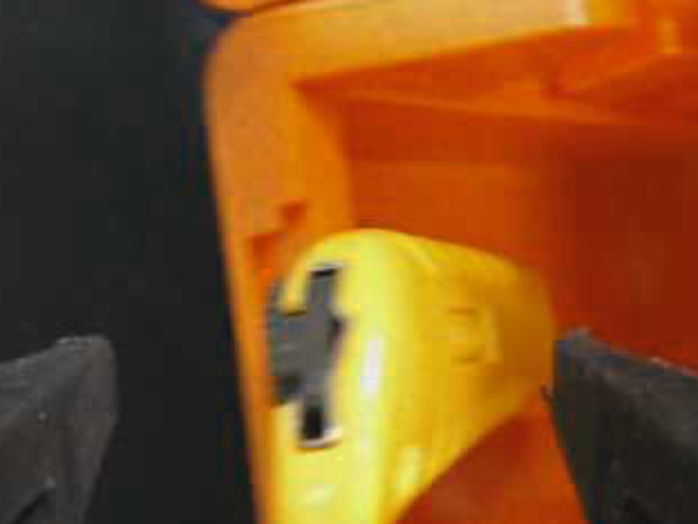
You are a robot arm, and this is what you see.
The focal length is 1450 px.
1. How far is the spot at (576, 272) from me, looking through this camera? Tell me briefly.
About 30 cm from the camera.
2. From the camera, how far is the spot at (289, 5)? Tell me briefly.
I'd estimate 19 cm.
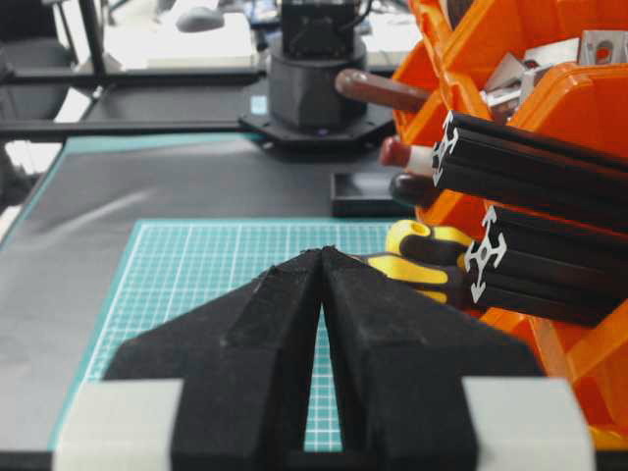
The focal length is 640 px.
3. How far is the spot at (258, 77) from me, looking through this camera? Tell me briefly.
About 84 cm from the camera.
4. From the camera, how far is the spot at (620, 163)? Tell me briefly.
I'd estimate 21 cm.
